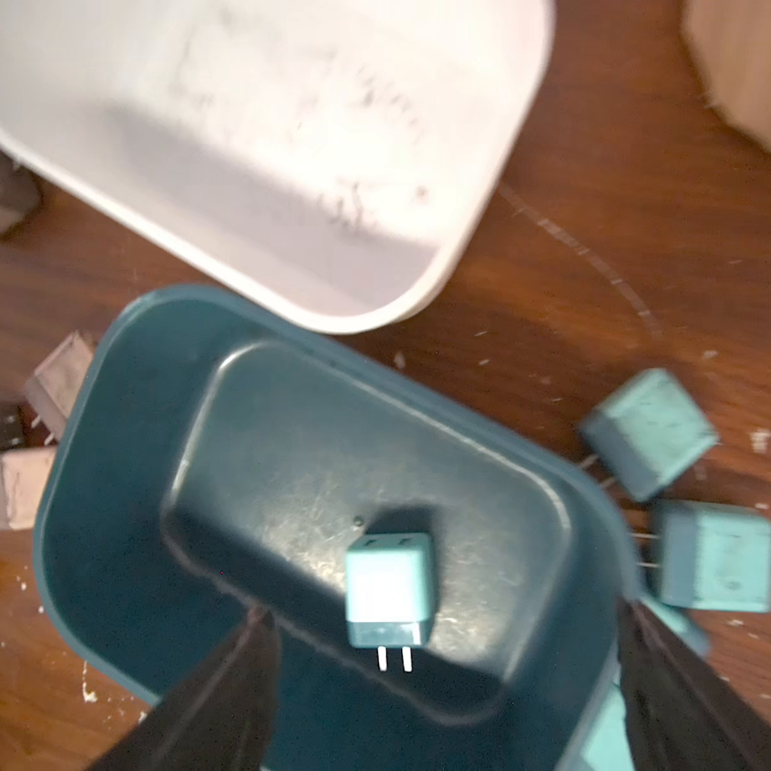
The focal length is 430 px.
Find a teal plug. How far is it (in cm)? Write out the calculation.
Location: (391, 574)
Edge pixels: (345, 602), (435, 602)
Size in the image = 435 − 345 = 90 px
Physical size ≈ 4.3 cm
Depth = focal length × physical size / size in the image = 430 × 4.3 / 90 = 20.5 cm
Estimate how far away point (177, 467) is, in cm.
24.9
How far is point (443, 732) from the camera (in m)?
0.216
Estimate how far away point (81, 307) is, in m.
0.266
